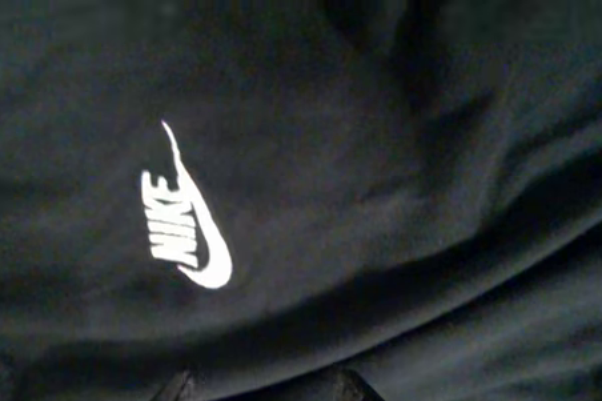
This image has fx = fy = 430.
Question: The white chest logo at (187, 227) — how much sideways and how much up or down to line up? (Unit: millimetres)
Answer: Slide 26 millimeters left and 15 millimeters up.

Question: Along the hand's own axes, what displacement gets it to the cloth at (442, 160)? (Unit: millimetres)
Answer: It's 55 millimeters right, 35 millimeters up and 64 millimeters forward.

Question: How far is the white chest logo at (187, 227) from me, looking through this camera? (Unit: millimetres)
Answer: The depth is 139 millimeters.

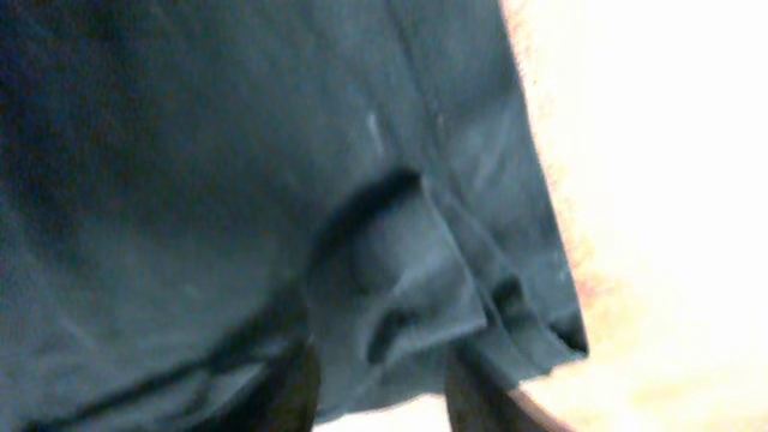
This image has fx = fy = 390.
Question: The shirt at (217, 180) — how much sideways and how much up or down to line up? (Unit: millimetres)
Answer: Slide 53 millimeters left and 29 millimeters up.

Question: How far is the shirt at (217, 180) from me, looking through this camera? (Unit: millimetres)
Answer: The depth is 126 millimeters.

